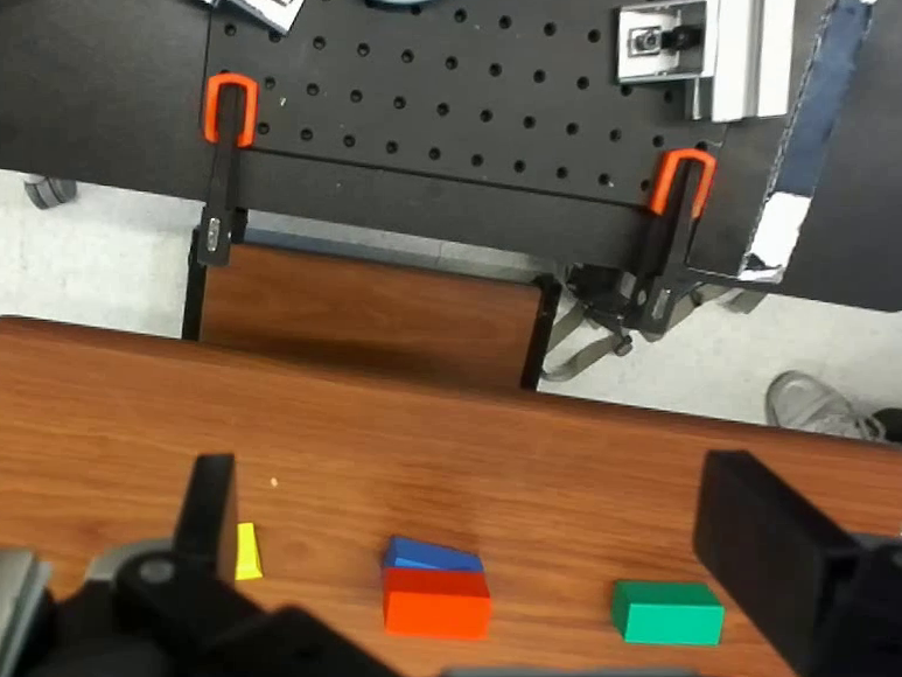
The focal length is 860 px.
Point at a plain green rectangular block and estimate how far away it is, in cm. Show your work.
Pixel: (666, 614)
Endpoints: (666, 646), (668, 582)
Size in pixels = √((668 - 666)² + (646 - 582)²) = 64 px
True size ≈ 4.1 cm
Depth = focal length · true size / size in pixels = 860 · 4.1 / 64 = 55.1 cm
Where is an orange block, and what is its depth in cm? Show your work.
Pixel: (436, 604)
Endpoints: (382, 600), (491, 606)
Size in pixels = √((491 - 382)² + (606 - 600)²) = 109 px
True size ≈ 6.7 cm
Depth = focal length · true size / size in pixels = 860 · 6.7 / 109 = 52.9 cm
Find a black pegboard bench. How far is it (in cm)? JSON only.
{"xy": [468, 117], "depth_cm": 49.2}
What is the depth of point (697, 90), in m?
0.457
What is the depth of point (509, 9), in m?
0.472
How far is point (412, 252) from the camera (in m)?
1.231
